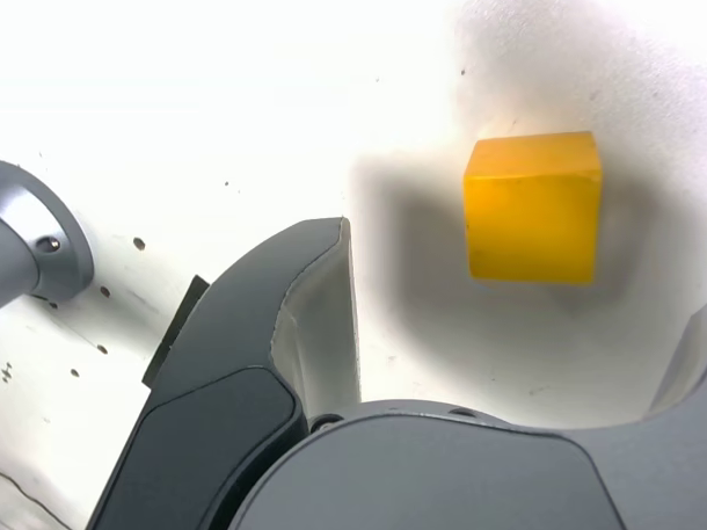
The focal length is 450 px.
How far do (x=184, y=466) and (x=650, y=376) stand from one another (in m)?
0.215

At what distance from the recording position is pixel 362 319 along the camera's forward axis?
0.813ft

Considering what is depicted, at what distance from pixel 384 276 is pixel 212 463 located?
0.170m

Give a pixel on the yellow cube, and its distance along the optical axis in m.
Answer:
(531, 204), 0.144 m

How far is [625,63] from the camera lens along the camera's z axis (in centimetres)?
15.0

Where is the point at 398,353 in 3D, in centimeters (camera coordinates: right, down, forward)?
(2.5, 4.9, 25.2)

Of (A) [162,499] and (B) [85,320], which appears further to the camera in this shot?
(B) [85,320]

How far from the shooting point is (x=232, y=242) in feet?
0.823

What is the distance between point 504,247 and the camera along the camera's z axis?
154mm

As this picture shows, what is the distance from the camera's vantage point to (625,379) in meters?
0.211

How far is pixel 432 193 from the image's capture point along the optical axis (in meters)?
0.196

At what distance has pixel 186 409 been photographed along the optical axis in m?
0.070

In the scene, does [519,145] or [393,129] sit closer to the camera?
[519,145]

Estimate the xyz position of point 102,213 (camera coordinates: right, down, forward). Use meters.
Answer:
(-0.155, -0.032, 0.275)

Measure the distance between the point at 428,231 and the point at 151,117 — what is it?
150mm

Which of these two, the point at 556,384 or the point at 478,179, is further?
the point at 556,384

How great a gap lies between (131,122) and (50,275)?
5.30 inches

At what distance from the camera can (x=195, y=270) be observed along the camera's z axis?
0.897ft
